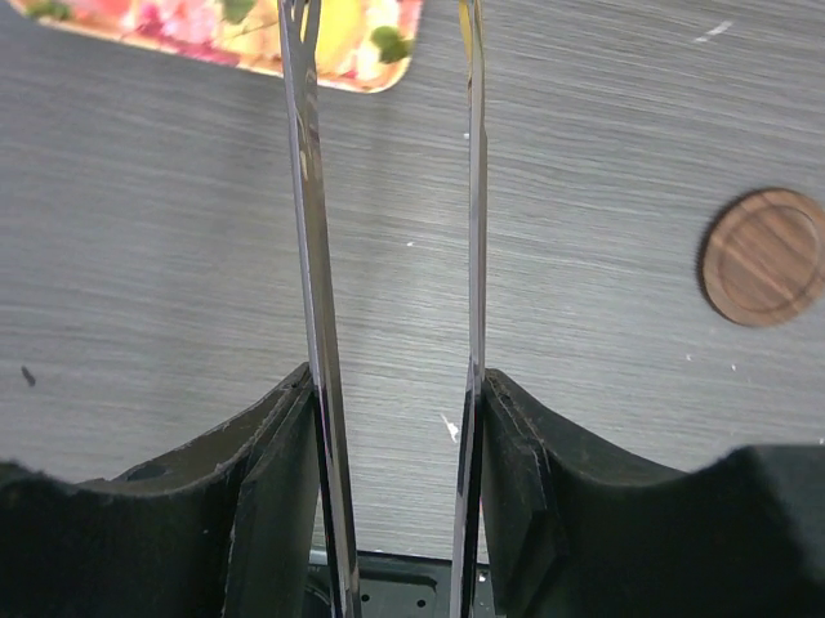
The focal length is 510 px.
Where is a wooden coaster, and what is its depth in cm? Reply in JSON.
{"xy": [763, 263], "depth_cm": 32.5}
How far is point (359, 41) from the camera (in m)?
0.28
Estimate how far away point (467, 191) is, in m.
0.31
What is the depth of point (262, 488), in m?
0.08
